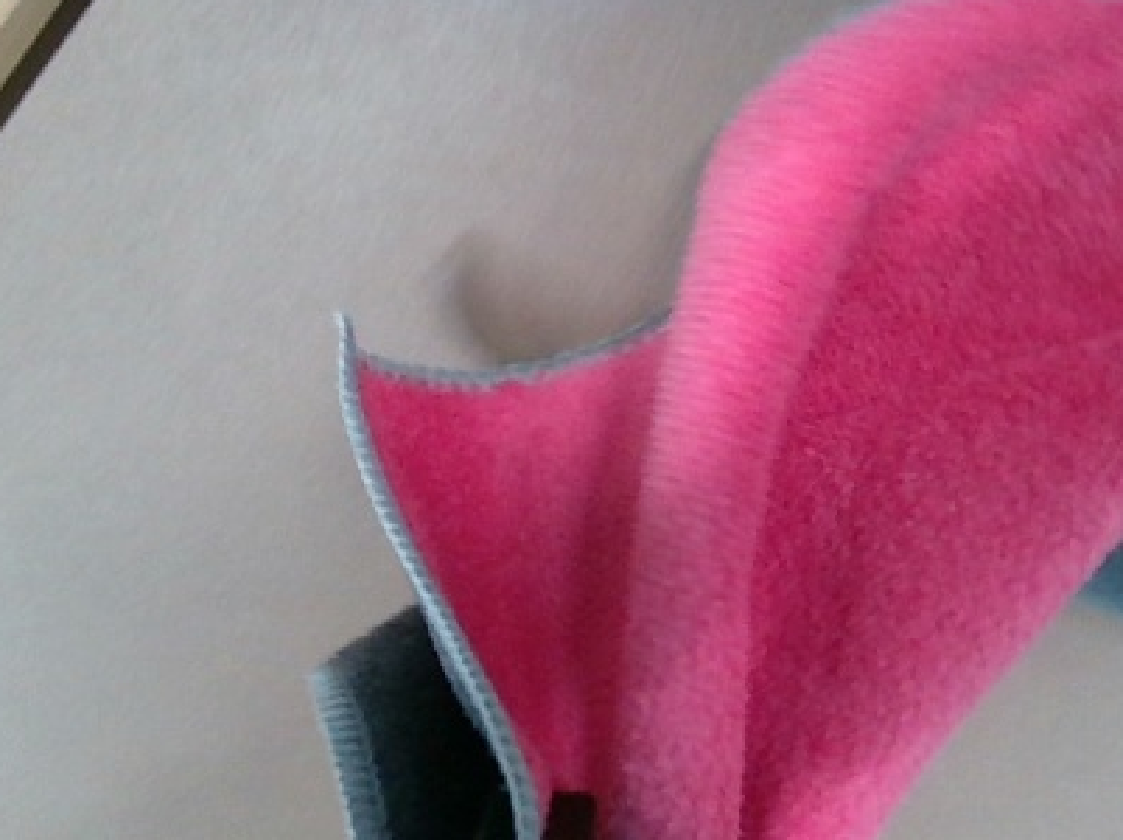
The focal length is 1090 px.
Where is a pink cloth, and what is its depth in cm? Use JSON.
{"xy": [1015, 292], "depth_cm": 17.1}
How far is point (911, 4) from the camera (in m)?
0.163
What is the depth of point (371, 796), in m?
0.146
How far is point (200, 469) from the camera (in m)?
0.215
